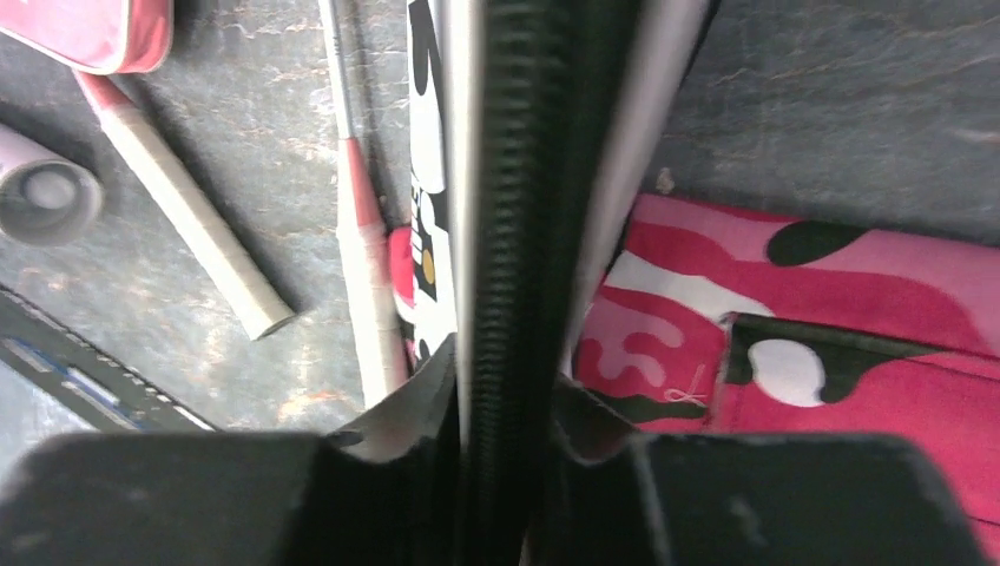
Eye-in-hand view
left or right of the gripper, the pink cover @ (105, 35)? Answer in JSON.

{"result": "left"}

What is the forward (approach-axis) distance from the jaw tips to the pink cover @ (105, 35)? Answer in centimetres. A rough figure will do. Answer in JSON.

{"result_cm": 18}

